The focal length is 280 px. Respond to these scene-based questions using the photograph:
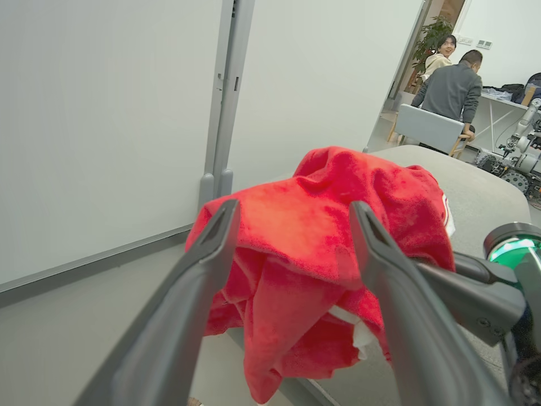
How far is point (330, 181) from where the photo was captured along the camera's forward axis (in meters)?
0.133

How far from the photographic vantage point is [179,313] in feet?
0.217

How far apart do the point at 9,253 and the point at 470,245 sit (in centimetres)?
85.3

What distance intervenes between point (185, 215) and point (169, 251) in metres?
0.117

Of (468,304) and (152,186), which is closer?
(468,304)

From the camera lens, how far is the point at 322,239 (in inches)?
4.55

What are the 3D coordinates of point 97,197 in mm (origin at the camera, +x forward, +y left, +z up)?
(585, 359, 13)

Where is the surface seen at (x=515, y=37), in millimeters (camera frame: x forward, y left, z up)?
(2921, -2916, 1972)

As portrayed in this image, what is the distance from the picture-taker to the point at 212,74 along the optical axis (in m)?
0.637

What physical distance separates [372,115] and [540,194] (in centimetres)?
233.0

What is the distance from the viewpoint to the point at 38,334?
0.538 m

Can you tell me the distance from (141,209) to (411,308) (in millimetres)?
701

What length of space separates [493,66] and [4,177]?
4622 millimetres

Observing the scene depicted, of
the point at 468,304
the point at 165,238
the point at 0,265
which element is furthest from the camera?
the point at 165,238

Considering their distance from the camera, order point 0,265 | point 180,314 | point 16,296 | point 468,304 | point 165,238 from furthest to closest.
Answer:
point 165,238 → point 16,296 → point 0,265 → point 468,304 → point 180,314

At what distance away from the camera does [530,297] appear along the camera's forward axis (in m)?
0.120

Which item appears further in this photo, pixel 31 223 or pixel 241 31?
pixel 241 31

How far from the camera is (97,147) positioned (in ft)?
1.763

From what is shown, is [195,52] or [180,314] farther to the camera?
[195,52]

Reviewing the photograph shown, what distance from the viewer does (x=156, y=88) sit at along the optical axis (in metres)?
0.562

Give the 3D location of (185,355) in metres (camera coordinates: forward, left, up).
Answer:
(0.064, 0.019, -0.035)

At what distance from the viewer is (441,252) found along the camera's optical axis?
0.130 metres

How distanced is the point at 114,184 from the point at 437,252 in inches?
24.66
